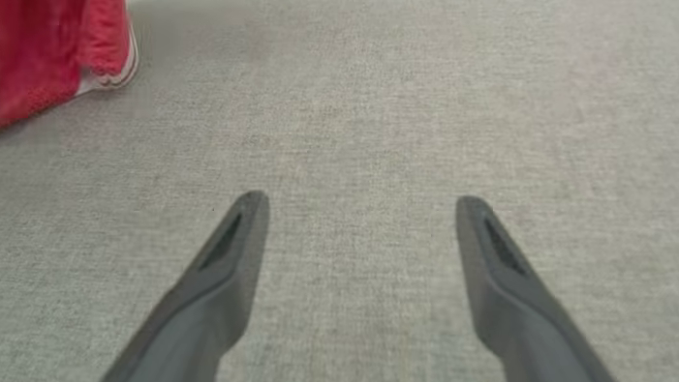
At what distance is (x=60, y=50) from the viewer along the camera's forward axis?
8.90 inches

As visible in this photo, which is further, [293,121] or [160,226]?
[293,121]

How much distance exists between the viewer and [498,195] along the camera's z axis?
0.161 meters

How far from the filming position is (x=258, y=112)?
21.4 centimetres

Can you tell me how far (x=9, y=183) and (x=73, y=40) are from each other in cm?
7.2

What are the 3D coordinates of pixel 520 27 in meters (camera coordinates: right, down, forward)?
(0.094, -0.085, 0.239)

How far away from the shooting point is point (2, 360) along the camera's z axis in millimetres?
147

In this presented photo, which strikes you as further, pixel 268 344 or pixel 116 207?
pixel 116 207

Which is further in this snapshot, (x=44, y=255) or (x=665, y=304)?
(x=44, y=255)

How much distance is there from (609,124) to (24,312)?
218mm

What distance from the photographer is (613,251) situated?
141 millimetres

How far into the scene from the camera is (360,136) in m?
0.192

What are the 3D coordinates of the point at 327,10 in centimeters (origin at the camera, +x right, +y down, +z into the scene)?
(-0.7, -11.0, 28.7)

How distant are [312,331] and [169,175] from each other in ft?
0.306

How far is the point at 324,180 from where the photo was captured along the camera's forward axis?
0.581 ft

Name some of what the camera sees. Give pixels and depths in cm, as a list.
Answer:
- bench (621,129): 17.5 cm

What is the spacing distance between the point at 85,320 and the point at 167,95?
12.2 cm

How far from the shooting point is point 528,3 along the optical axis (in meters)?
0.262
